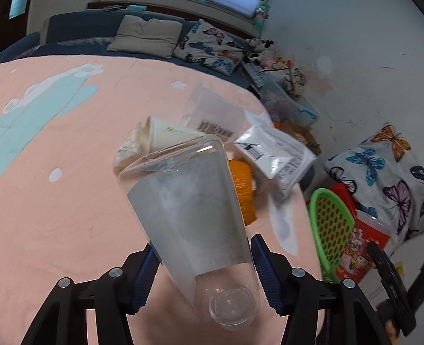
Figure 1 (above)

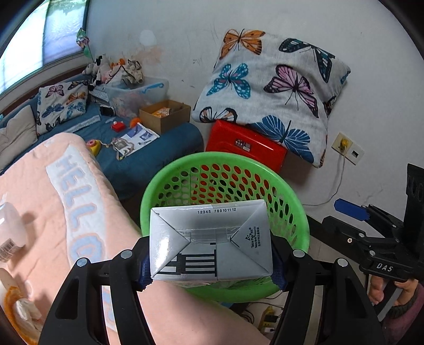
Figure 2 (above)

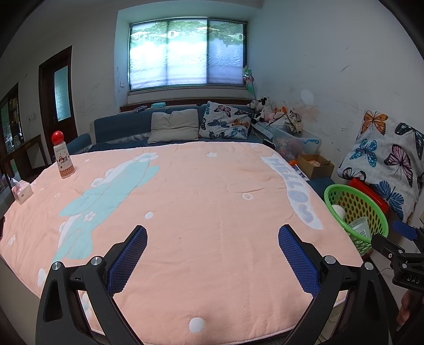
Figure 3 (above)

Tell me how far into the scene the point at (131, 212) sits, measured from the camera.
approximately 34.0 cm

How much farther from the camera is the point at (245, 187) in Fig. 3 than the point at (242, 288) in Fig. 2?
26.9 cm

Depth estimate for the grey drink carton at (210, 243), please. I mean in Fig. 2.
approximately 7.8 cm

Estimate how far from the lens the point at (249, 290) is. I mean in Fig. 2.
approximately 15.6 cm

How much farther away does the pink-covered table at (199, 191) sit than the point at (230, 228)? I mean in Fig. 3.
approximately 10.6 cm

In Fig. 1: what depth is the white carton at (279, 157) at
approximately 21.3 cm

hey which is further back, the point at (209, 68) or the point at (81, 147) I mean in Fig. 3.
the point at (209, 68)

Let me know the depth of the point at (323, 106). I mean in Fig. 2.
approximately 45.9 cm

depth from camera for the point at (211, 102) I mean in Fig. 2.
approximately 60.4 cm

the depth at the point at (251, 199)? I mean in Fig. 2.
approximately 36.6 cm

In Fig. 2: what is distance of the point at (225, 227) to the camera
approximately 8.0 cm

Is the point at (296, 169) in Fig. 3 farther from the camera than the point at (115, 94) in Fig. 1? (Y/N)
Y

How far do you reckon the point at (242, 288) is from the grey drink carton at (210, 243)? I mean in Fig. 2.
approximately 13.2 cm

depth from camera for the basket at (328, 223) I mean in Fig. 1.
approximately 48.5 cm

